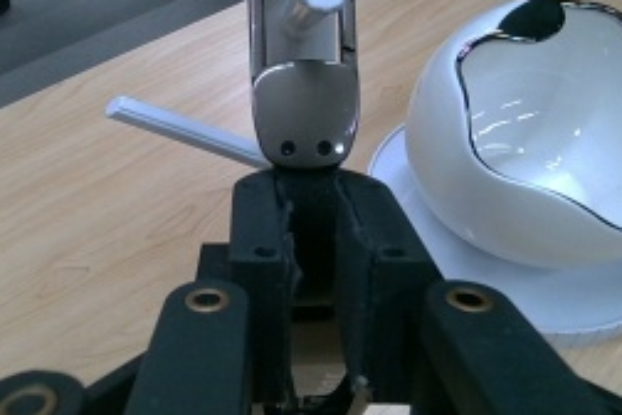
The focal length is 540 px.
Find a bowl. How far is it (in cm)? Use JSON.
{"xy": [559, 124], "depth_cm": 29.7}
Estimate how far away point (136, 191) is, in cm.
35.1
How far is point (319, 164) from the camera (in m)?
0.12
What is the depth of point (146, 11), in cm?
170.0
